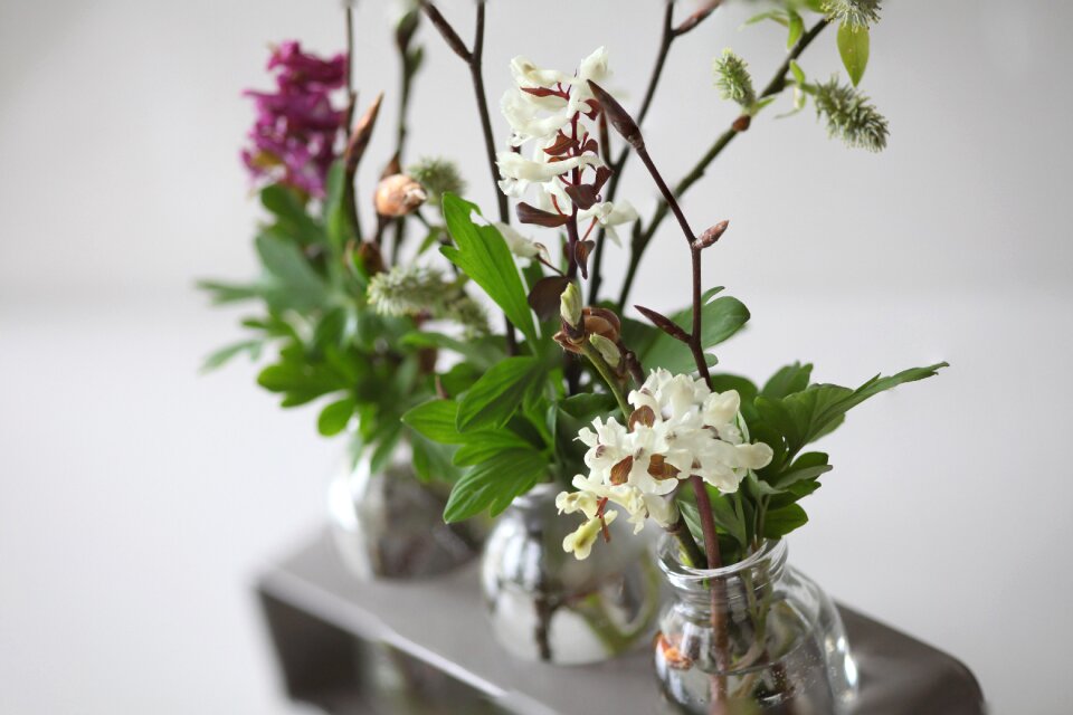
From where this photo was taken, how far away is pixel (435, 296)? 563 mm.
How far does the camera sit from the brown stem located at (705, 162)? 508 mm.
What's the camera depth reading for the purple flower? 623 mm.
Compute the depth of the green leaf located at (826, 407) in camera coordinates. 490 mm.
